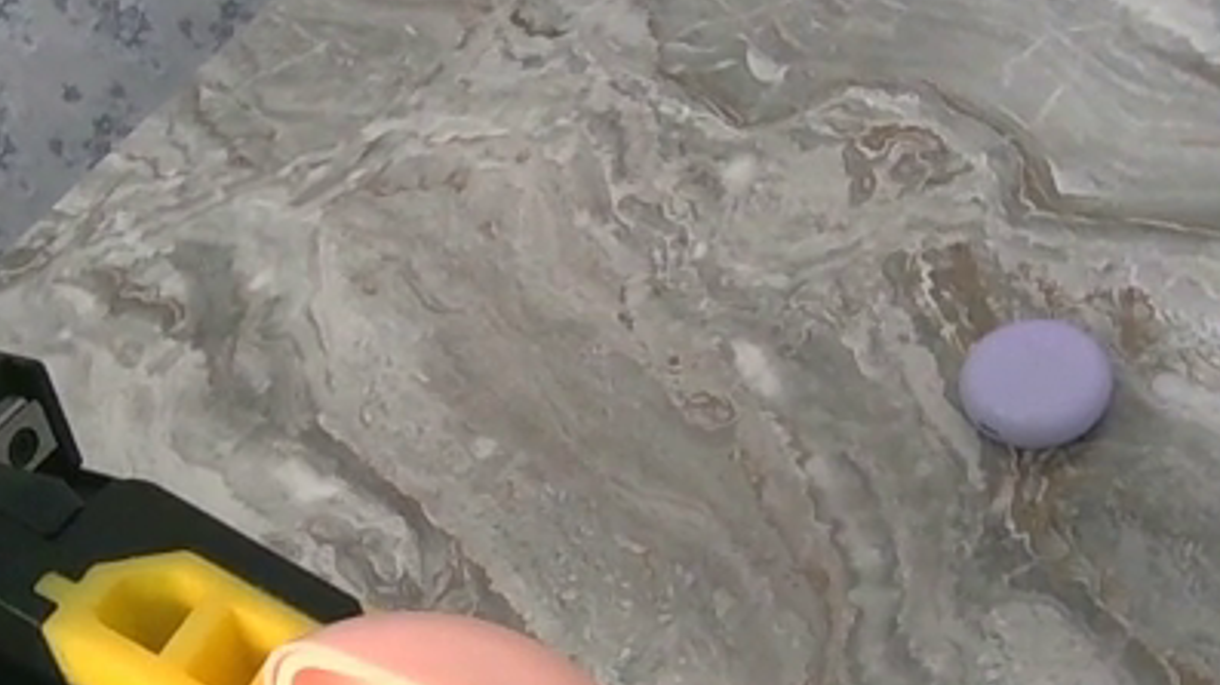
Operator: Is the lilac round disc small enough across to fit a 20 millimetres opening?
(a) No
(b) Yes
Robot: a
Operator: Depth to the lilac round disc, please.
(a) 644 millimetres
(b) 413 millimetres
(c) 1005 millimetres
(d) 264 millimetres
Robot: b
